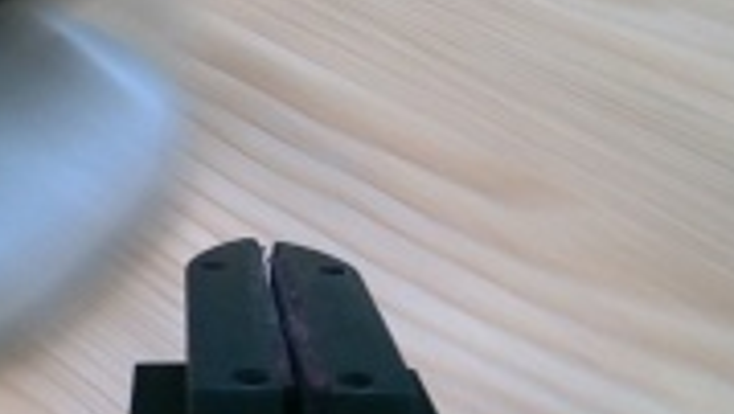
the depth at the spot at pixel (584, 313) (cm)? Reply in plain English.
The range from the camera to the spot at pixel (584, 313) is 18.6 centimetres.
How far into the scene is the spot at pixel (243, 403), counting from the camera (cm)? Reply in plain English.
The spot at pixel (243, 403) appears at a camera distance of 7.6 centimetres.
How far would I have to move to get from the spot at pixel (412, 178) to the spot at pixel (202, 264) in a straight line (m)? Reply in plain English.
The vector from the spot at pixel (412, 178) to the spot at pixel (202, 264) has a length of 0.106 metres.
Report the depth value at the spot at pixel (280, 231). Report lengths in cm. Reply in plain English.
Seen from the camera, the spot at pixel (280, 231) lies at a depth of 18.5 centimetres.
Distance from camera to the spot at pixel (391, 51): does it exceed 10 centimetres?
Yes.
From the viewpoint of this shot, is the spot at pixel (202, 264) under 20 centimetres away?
Yes.
